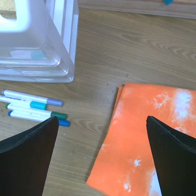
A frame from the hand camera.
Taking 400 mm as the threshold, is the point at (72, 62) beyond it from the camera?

No

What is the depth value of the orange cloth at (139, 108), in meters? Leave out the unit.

0.308

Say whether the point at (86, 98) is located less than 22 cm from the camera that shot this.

No

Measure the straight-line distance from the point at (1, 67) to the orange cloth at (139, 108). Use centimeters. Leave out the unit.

23.7

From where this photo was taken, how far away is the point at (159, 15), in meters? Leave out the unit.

0.359

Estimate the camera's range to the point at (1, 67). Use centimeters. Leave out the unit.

23.0

